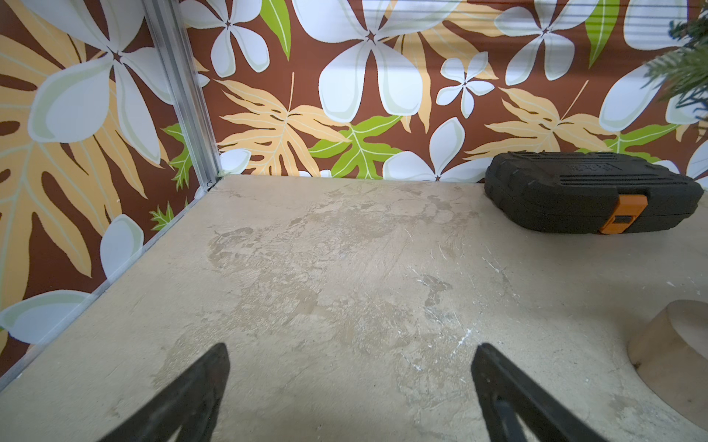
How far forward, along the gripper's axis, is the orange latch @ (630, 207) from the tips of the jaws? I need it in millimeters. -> 229
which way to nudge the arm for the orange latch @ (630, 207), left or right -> right
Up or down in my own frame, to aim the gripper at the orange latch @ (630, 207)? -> down
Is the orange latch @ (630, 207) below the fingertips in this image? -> no
